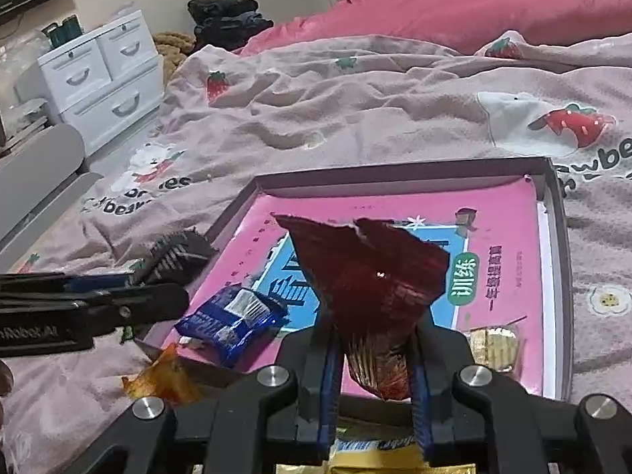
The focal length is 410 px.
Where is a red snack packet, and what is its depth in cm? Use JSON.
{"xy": [375, 277], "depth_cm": 8.8}
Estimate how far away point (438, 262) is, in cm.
8.9
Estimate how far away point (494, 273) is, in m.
0.278
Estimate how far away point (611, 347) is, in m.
0.196
